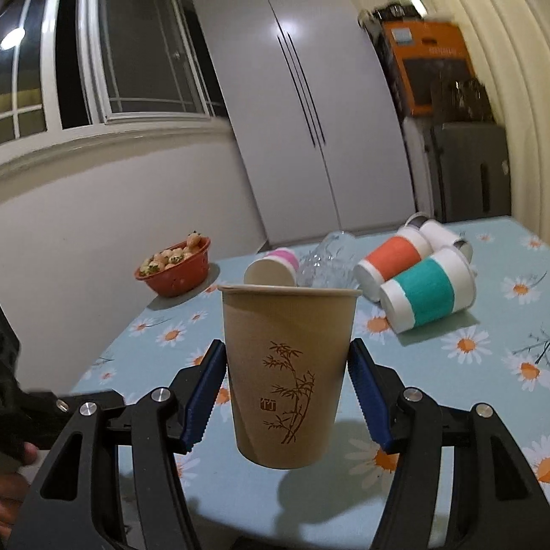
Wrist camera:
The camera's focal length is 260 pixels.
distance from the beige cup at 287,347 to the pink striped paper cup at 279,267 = 25.2 centimeters.
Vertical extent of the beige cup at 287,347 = 15.0 centimeters.
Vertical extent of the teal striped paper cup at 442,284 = 6.8 centimeters.
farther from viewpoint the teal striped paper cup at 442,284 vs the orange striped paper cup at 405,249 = The orange striped paper cup.
